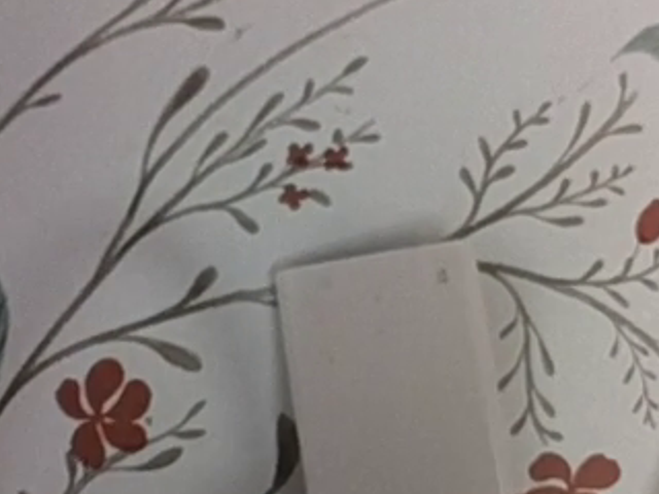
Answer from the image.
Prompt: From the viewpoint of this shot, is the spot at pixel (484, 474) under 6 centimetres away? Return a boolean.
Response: false

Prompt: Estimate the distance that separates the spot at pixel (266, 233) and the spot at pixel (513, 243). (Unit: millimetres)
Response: 38

